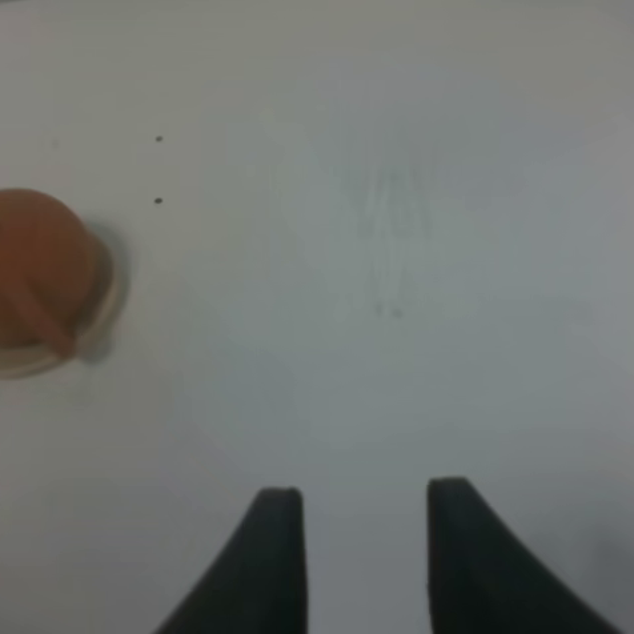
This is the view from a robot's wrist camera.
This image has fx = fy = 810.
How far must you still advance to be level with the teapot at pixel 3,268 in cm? about 32.1 cm
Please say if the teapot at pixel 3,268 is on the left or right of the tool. left
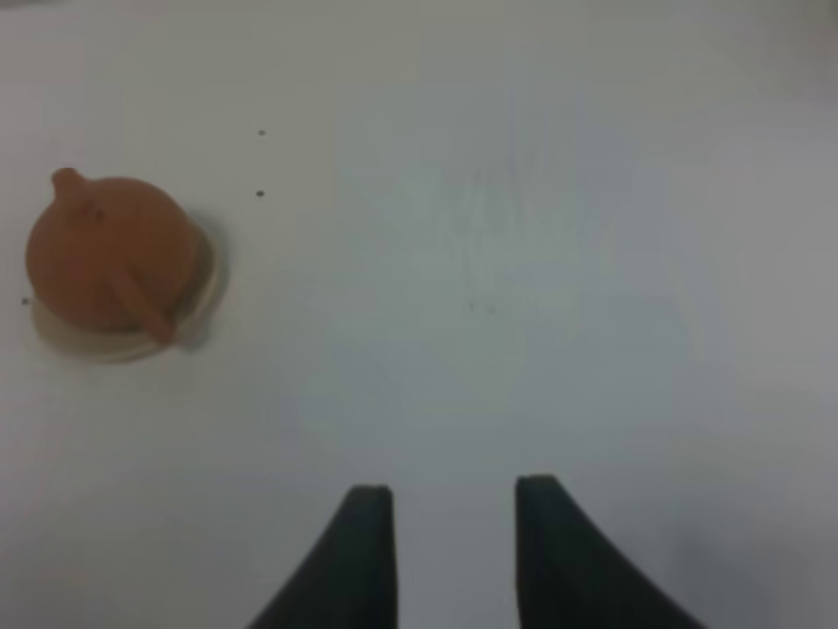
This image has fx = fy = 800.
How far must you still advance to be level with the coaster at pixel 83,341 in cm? about 32.3 cm
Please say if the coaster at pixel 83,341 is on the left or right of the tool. left
